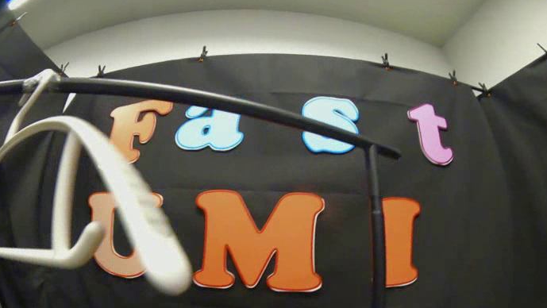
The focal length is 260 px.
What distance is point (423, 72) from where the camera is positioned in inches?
38.81

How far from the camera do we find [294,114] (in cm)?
28.9

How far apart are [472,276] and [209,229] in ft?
3.001

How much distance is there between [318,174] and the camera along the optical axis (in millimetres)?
782

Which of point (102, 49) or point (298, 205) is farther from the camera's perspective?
point (102, 49)

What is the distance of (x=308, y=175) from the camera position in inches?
30.76

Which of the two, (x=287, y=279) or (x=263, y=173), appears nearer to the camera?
(x=287, y=279)

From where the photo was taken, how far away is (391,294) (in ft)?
1.934

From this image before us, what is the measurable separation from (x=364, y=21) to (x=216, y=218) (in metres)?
2.140

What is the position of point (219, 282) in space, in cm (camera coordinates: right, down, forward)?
(-16.2, 41.3, 63.0)

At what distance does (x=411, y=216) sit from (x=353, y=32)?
162.5 cm

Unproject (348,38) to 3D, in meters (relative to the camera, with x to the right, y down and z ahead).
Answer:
(0.511, -0.969, 1.595)

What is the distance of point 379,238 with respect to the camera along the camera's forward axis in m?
0.271

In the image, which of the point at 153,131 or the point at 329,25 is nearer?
the point at 153,131

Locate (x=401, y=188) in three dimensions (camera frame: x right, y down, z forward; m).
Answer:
(0.402, 0.107, 0.721)

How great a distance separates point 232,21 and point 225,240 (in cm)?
167.6

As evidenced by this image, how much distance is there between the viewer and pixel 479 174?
0.722 m

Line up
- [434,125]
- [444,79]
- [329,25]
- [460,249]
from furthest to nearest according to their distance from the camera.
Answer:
[329,25] > [444,79] > [434,125] > [460,249]

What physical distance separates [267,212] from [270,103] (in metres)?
0.427

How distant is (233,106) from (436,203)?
749mm

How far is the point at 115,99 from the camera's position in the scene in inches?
37.01

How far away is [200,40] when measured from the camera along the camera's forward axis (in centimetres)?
141.7

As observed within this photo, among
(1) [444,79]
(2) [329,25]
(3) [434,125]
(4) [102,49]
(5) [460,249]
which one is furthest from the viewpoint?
(2) [329,25]
